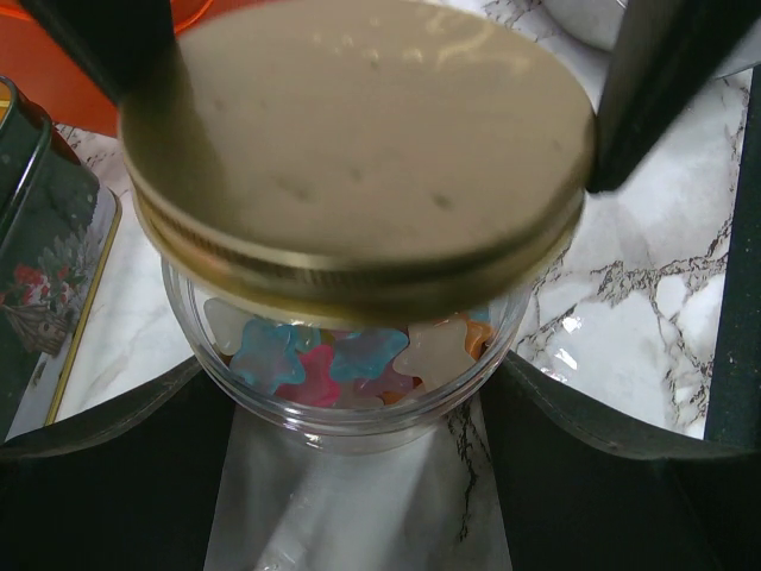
Which is closer to the gripper's fingertips, the orange tray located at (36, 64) or the gold lid? gold lid
